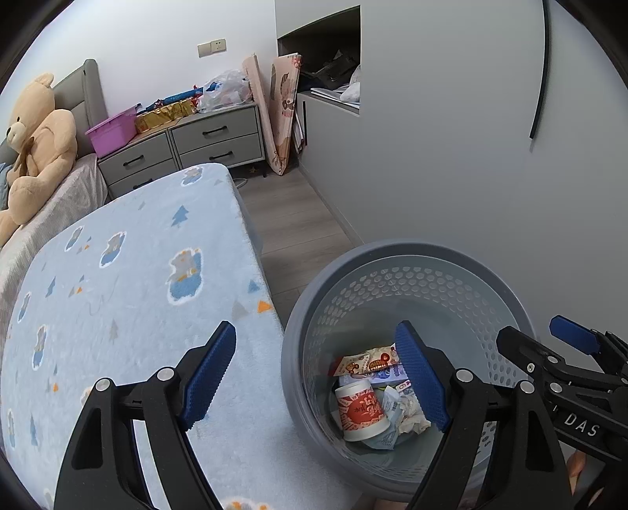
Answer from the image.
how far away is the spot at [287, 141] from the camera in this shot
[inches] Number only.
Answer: 47.2
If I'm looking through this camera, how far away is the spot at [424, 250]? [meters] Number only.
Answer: 0.258
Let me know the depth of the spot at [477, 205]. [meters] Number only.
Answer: 0.345
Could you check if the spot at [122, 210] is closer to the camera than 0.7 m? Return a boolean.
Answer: true
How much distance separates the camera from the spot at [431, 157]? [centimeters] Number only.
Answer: 41.6
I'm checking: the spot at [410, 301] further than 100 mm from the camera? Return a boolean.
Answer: true
